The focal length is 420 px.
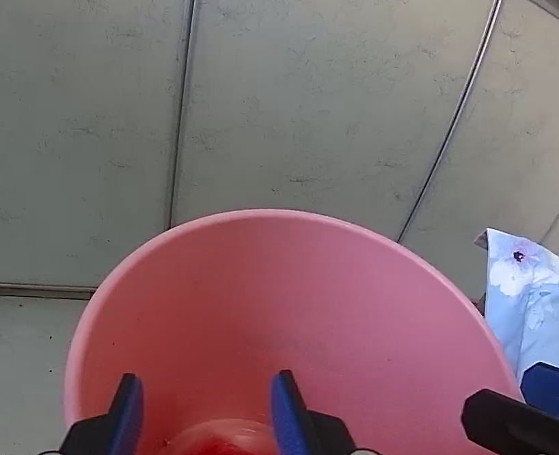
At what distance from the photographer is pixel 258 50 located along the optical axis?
0.48 meters

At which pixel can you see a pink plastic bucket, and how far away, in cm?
[268, 307], 28.2 cm

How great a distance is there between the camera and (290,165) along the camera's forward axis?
0.60 meters

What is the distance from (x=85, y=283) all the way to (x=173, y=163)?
28.7 cm

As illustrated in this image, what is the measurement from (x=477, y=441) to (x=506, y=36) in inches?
23.34

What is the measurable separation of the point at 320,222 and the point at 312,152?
0.35 metres

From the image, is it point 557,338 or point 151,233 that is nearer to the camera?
point 557,338

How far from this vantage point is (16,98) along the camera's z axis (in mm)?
441

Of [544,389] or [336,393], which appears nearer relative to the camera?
[544,389]

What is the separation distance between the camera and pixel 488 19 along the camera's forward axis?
489 millimetres

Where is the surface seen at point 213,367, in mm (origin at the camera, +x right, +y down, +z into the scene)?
(-48, 104, 297)

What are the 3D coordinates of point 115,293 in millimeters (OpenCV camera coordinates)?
(-74, 29, 179)

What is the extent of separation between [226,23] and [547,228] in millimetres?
772

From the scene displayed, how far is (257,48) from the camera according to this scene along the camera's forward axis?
479 millimetres

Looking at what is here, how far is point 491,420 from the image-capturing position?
0.373ft

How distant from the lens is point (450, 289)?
0.783 ft

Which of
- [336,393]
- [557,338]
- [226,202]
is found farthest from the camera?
[226,202]

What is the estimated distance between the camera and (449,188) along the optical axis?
0.68m
